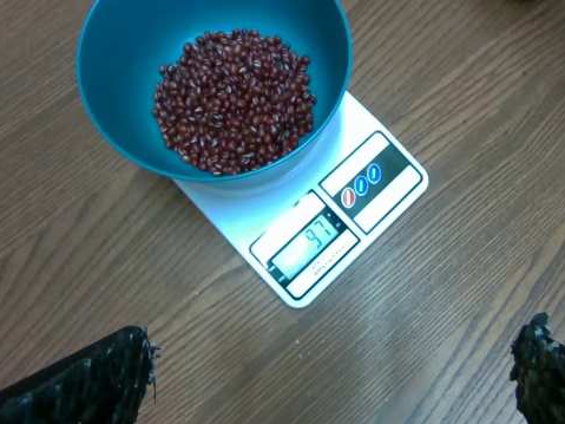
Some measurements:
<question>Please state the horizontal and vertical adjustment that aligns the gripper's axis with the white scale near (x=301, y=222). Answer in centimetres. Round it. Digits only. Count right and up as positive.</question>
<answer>-3, -6</answer>
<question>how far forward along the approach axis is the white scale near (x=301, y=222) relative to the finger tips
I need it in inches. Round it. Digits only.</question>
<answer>8</answer>
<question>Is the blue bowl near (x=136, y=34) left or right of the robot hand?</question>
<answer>left</answer>
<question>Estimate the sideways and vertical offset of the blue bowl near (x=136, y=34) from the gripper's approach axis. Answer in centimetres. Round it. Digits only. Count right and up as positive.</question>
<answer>-14, 7</answer>
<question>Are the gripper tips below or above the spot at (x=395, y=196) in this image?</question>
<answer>below</answer>
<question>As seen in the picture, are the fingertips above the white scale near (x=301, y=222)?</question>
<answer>no</answer>
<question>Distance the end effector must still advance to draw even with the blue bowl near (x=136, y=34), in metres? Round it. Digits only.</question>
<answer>0.22</answer>
